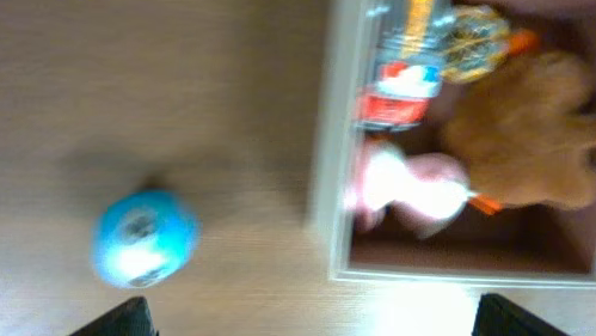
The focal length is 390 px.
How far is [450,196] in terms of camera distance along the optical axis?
258mm

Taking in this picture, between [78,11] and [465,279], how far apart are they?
30.4 cm

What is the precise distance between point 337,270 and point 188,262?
13.0cm

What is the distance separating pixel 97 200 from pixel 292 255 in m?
0.147

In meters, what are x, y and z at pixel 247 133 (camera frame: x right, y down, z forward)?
(-0.037, -0.025, 0.291)

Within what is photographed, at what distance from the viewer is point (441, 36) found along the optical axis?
0.232 metres

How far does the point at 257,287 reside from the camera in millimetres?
306

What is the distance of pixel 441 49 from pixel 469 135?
0.221 feet

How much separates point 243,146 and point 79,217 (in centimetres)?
12.6

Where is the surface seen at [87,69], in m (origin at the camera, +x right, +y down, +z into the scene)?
(-0.143, -0.066, 0.272)

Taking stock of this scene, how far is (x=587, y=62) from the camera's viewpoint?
274mm

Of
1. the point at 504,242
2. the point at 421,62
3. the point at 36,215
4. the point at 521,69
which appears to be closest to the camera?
the point at 421,62

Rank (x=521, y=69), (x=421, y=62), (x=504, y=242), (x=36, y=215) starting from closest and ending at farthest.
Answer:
1. (x=421, y=62)
2. (x=521, y=69)
3. (x=36, y=215)
4. (x=504, y=242)

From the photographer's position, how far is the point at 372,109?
246 millimetres

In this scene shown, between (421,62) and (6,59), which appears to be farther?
(6,59)

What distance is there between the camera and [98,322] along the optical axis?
3.14 inches

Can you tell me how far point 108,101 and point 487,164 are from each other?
0.265 m

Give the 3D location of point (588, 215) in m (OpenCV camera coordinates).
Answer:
(0.205, 0.034, 0.259)

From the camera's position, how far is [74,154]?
277 mm

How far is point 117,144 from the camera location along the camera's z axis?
280 millimetres

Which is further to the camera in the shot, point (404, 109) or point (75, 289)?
point (75, 289)

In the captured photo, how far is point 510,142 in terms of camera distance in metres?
0.247

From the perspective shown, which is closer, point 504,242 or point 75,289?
point 75,289
